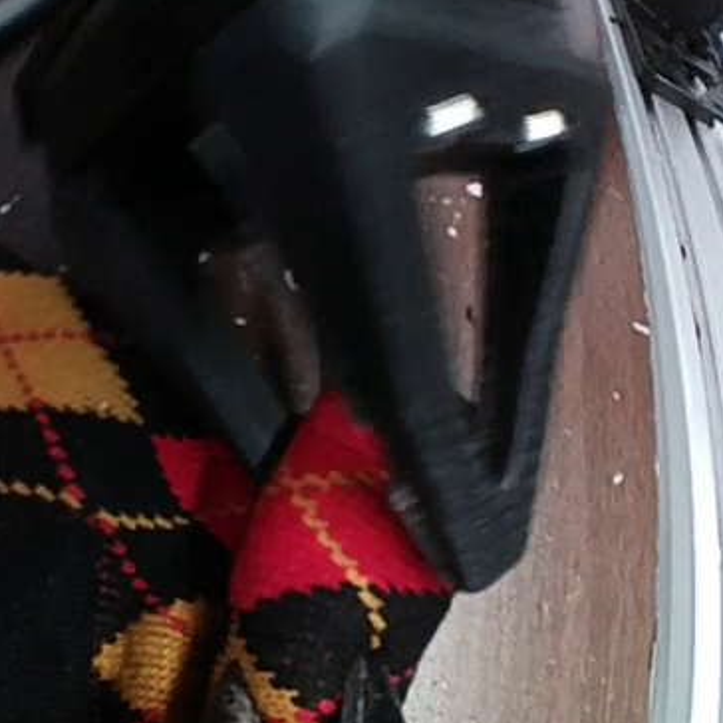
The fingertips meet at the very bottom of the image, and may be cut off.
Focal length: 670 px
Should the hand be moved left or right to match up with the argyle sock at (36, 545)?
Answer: left
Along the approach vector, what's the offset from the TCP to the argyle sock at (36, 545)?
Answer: approx. 16 mm
